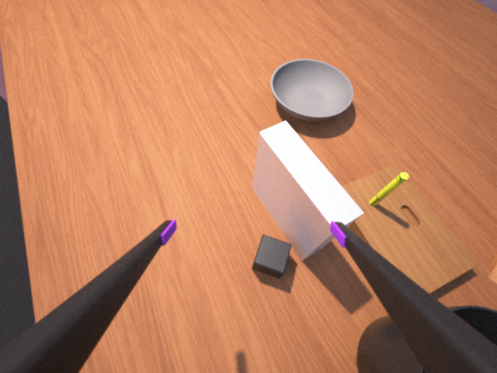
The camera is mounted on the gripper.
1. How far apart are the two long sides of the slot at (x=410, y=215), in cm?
1.2 cm.
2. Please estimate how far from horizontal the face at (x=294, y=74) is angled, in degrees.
50°.
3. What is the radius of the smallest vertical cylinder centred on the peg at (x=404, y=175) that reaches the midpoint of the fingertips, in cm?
16.7 cm.
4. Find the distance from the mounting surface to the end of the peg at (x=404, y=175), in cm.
6.4 cm.
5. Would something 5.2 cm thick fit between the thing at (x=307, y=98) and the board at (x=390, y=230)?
Yep.
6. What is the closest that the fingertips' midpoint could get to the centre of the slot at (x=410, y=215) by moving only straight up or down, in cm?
20.1 cm.
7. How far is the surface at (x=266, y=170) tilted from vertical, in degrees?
0°.
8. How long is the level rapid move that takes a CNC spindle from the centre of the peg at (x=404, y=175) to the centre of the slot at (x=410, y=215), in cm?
4.4 cm.
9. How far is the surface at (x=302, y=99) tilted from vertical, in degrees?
90°.
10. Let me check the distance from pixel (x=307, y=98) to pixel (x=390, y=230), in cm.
22.8 cm.
